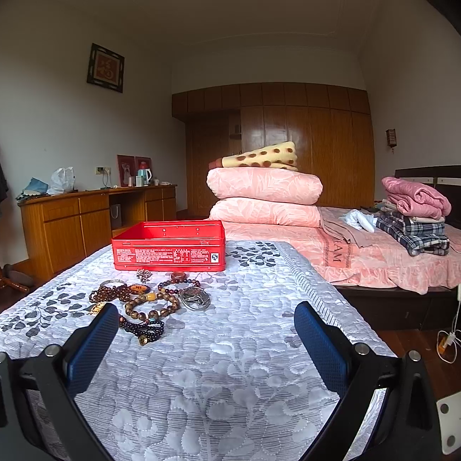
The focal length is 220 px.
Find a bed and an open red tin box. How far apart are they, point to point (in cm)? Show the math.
Bed: pixel (383, 255), depth ≈ 76.7 cm
Open red tin box: pixel (170, 247), depth ≈ 43.7 cm
Difference in the image plane ≈ 90.3 cm
Depth difference = 76.7 - 43.7 = 33.0 cm
Distance = sqrt(difference in the image plane^2 + depth difference^2) = sqrt(90.3^2 + 33.0^2) = 96.1 cm
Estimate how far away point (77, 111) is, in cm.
184.4
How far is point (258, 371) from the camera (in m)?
0.185
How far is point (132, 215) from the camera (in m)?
2.619
